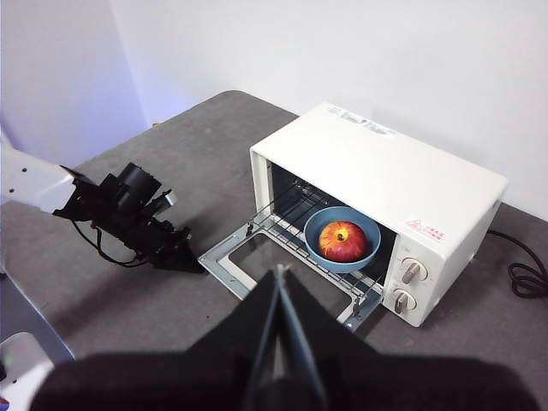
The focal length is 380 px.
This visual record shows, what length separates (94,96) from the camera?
1452mm

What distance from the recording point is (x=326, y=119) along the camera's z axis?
71.3 cm

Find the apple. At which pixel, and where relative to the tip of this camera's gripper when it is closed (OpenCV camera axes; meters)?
[342,241], offset (0.092, 0.030, 0.447)

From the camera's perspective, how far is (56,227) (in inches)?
31.61

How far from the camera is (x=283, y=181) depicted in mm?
743

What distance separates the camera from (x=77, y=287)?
69.9 centimetres

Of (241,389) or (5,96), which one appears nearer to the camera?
(241,389)

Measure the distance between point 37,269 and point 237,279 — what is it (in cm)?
37.9

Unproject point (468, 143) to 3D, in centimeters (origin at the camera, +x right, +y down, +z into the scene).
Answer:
(39.4, -12.8, 81.4)

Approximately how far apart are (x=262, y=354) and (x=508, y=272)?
2.486 feet

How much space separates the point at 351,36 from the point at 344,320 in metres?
0.605

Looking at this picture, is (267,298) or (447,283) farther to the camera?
(447,283)

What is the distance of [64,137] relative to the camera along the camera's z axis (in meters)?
1.483

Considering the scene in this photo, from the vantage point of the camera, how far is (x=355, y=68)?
89.2cm

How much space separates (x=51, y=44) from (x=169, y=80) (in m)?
0.384

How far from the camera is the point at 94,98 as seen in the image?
1.456 metres

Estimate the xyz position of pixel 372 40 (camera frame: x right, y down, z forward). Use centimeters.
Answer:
(19.5, -35.0, 82.8)
